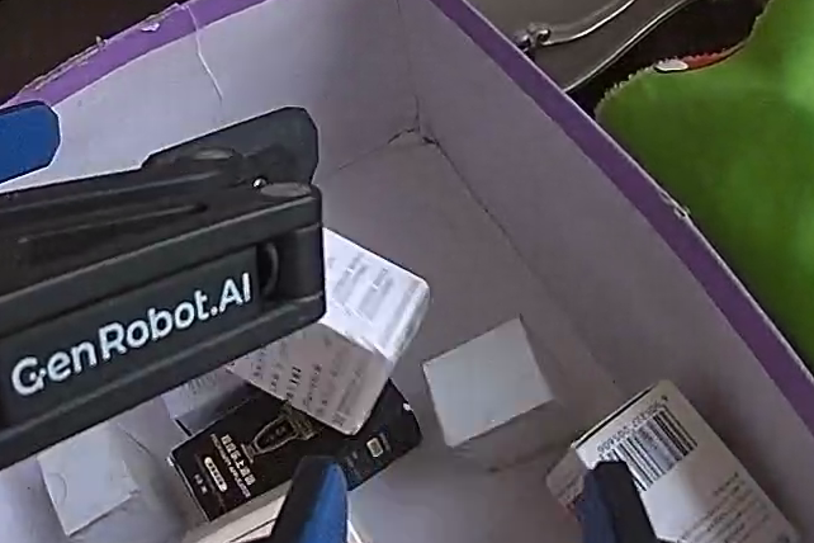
How far off is the white barcode carton near x=696, y=491 from the white box near x=500, y=410? A rough figure will do. Say it as you would aloud. Answer: Eight centimetres
Teleop here, how wide is the white box near x=500, y=410 so I can set the jaws? A rough figure will do. Say it as you would aloud. Answer: Four centimetres
Between the white barcode carton near x=696, y=491 and the white box near x=500, y=410, which is at greater depth? Answer: The white box
